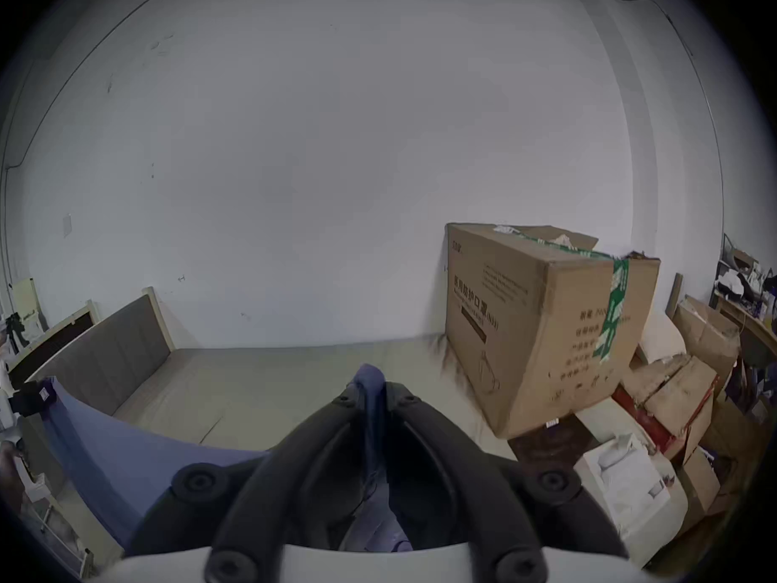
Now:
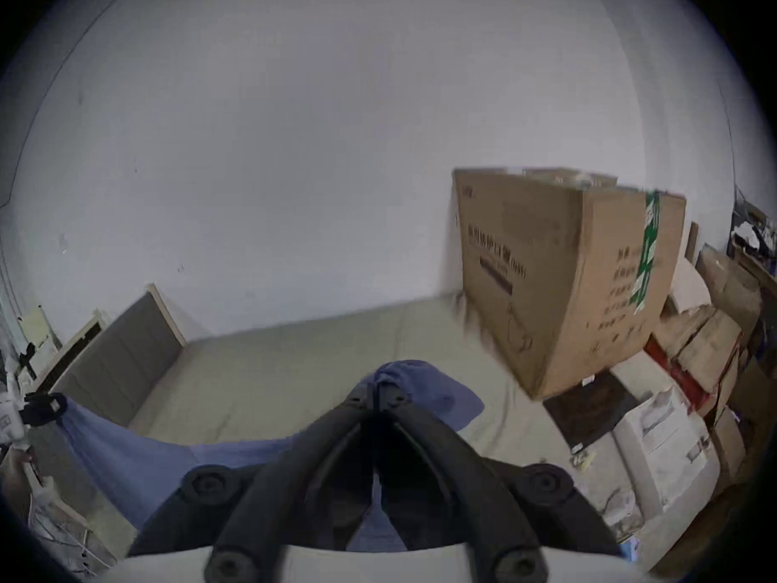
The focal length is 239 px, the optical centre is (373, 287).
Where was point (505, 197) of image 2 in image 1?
[488, 257]
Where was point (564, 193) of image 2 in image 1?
[534, 263]
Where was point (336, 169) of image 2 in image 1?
[340, 211]
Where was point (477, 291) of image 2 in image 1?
[456, 335]
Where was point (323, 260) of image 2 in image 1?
[317, 292]
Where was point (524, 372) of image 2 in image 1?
[491, 412]
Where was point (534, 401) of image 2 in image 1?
[500, 438]
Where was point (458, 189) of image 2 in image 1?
[449, 242]
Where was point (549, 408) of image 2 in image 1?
[512, 446]
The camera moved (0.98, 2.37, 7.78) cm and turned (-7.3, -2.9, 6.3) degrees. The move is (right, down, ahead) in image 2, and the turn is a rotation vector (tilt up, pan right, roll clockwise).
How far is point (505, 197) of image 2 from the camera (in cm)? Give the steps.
Match in image 1: (488, 257)
Lens distortion: too large to triangulate
Estimated depth ≈ 49.5 cm
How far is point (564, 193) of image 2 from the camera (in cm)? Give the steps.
Match in image 1: (534, 263)
Lens distortion: too large to triangulate
Estimated depth ≈ 29.2 cm
